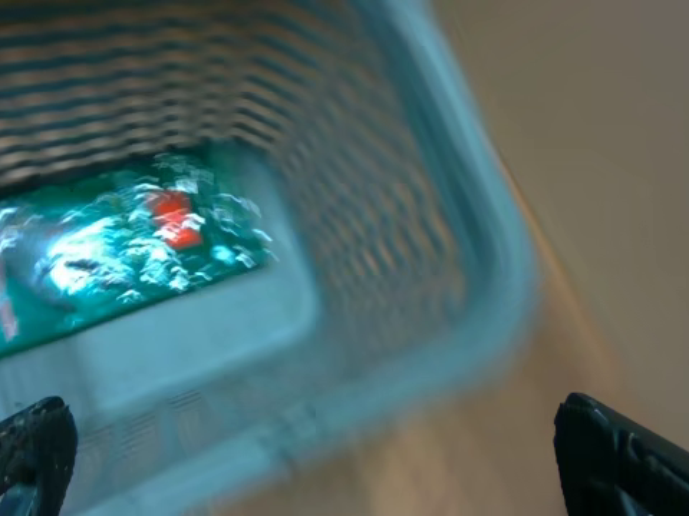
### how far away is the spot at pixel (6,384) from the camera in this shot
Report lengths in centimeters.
36.7 cm

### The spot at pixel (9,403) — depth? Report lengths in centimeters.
36.4 cm

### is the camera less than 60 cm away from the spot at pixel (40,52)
yes

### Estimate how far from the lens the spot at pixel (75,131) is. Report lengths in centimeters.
37.0 cm

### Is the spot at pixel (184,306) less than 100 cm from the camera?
yes

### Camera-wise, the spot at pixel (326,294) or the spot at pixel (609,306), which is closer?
the spot at pixel (326,294)

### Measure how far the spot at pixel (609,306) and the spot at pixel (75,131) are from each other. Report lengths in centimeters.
64.0 cm

